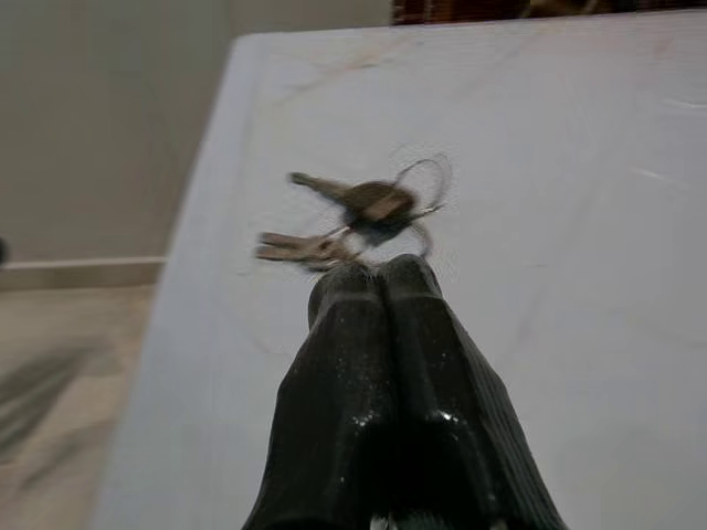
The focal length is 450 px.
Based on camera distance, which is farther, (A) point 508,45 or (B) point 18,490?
(B) point 18,490

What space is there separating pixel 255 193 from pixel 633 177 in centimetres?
20.6

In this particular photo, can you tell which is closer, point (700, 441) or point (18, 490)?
point (700, 441)

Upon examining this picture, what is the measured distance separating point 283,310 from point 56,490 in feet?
2.96

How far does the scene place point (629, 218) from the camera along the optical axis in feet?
0.70

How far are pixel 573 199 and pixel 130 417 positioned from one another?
0.720 ft

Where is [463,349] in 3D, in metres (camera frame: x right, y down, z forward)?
(0.017, 0.014, 0.067)

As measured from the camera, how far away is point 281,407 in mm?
63

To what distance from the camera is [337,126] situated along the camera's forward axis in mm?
294

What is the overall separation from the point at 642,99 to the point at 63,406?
107.8 centimetres

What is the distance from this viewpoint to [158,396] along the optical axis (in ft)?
0.49

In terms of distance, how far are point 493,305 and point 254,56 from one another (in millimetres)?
339

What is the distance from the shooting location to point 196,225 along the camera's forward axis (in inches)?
8.68

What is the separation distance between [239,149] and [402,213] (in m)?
0.12

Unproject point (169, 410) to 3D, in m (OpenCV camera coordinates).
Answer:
(-0.061, 0.050, 0.146)

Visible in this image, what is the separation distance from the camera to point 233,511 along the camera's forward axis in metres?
0.12

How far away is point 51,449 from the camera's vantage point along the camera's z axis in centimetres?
84.9

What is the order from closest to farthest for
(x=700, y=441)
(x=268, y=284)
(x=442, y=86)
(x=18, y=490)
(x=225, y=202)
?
(x=700, y=441) < (x=268, y=284) < (x=225, y=202) < (x=442, y=86) < (x=18, y=490)

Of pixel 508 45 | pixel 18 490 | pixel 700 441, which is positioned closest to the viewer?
pixel 700 441

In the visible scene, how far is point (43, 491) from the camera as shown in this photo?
804 mm

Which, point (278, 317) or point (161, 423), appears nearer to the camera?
point (161, 423)

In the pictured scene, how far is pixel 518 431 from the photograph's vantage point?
0.209 feet

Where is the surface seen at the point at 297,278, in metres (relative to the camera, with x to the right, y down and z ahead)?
(-0.024, 0.008, 0.190)
